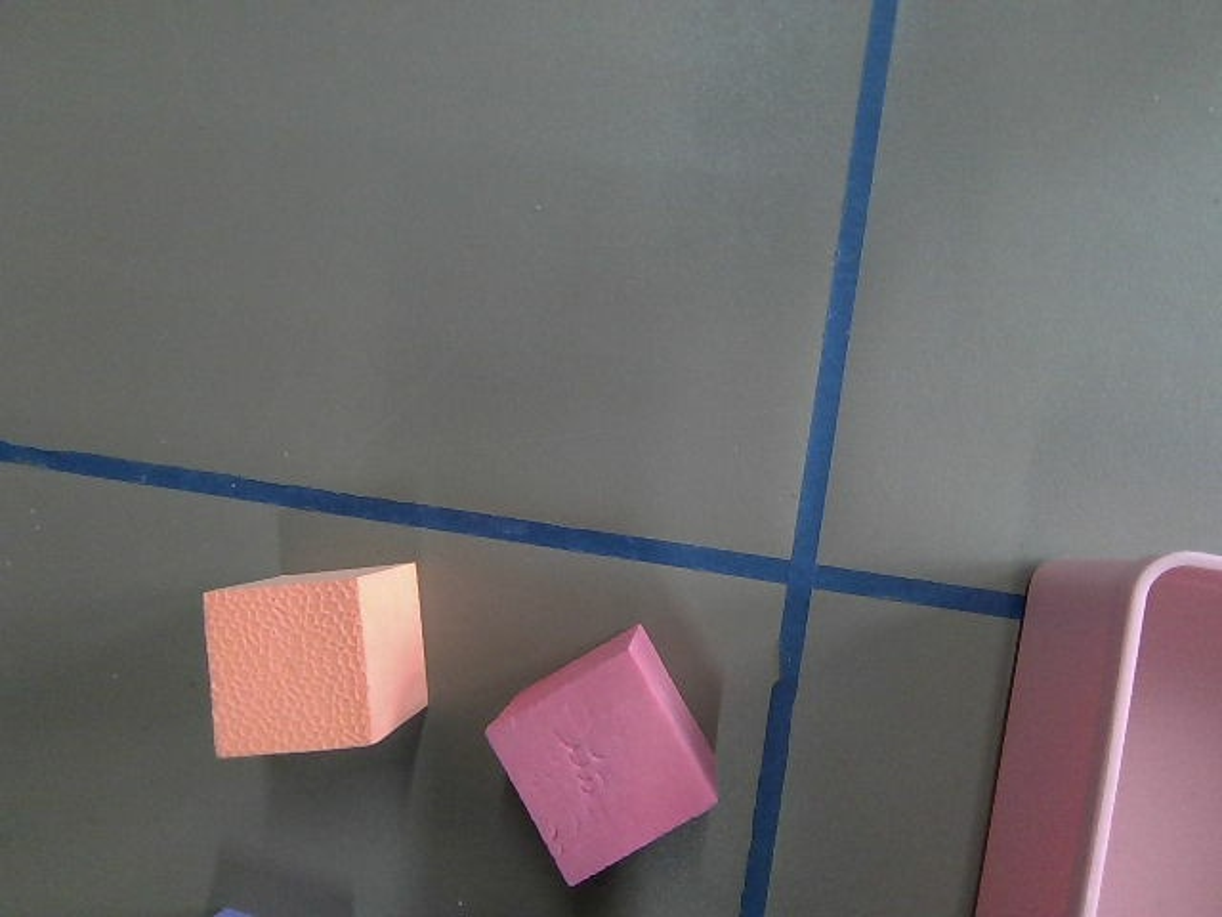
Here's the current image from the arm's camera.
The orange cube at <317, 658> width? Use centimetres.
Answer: approximately 8.2 centimeters
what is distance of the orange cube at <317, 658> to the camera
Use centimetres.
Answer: approximately 31.7 centimeters
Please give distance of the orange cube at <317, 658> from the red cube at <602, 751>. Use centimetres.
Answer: approximately 10.7 centimeters
